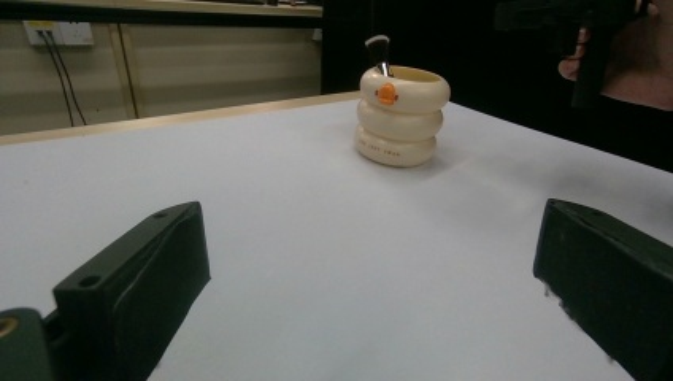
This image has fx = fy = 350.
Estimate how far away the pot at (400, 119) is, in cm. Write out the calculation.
Actual size ≈ 10.0 cm
Edge pixels: (357, 111), (443, 121)
Size in pixels = √((443 - 357)² + (121 - 111)²) = 87 px
Distance = focal length × actual size / size in pixels = 350 × 10.0 / 87 = 40.2 cm
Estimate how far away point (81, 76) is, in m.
1.24
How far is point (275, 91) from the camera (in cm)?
184.1
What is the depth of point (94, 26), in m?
1.21
